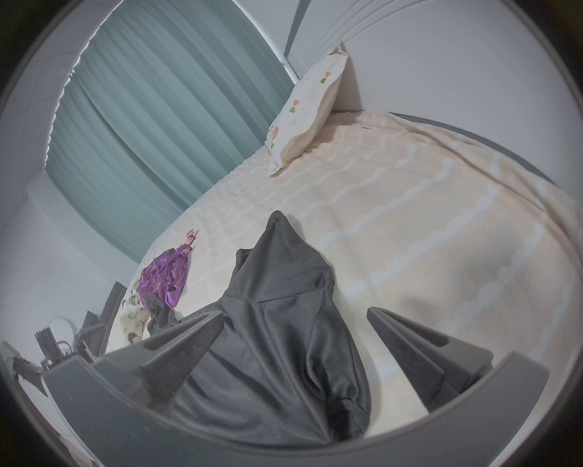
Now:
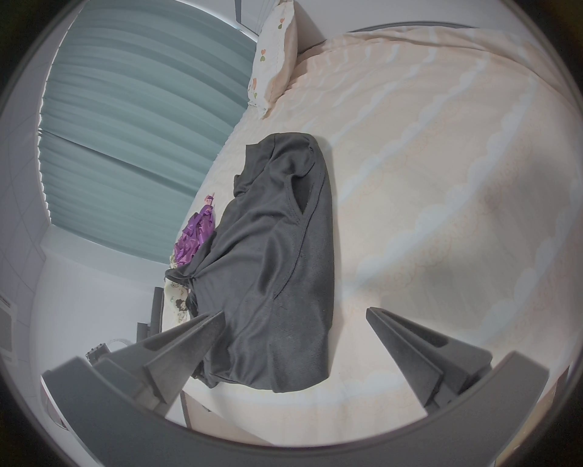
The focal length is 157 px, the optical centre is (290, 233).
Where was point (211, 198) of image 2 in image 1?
[193, 236]
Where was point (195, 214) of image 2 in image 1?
[171, 250]
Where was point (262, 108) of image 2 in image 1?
[275, 162]
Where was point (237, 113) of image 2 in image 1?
[251, 146]
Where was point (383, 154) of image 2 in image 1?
[388, 352]
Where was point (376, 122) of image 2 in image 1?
[398, 292]
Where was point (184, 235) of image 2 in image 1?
[154, 267]
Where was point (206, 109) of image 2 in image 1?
[224, 131]
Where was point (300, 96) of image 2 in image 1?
[317, 173]
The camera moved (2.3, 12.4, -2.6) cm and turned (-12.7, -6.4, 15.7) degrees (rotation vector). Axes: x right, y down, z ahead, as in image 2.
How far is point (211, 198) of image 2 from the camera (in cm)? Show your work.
Same point in image 1: (193, 236)
Lens distortion: too large to triangulate
Estimated depth ≈ 59.2 cm
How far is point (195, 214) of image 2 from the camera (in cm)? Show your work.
Same point in image 1: (171, 250)
Lens distortion: too large to triangulate
Estimated depth ≈ 53.2 cm
